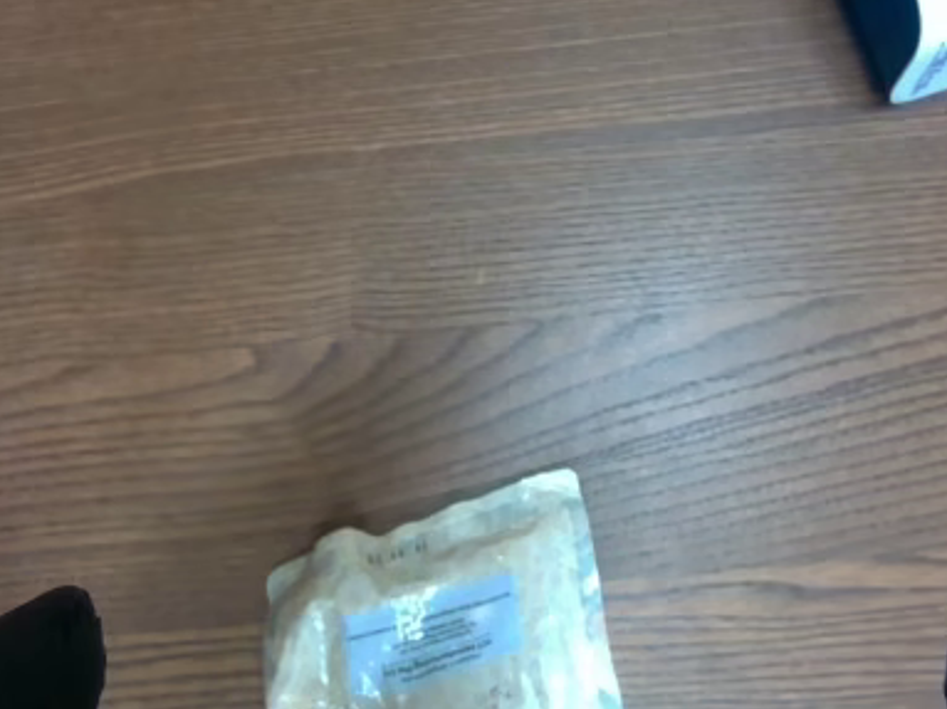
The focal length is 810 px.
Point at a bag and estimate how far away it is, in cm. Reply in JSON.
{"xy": [441, 665], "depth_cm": 32.6}
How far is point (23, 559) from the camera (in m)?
0.35
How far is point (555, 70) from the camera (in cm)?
38.4
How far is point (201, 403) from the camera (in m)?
0.36
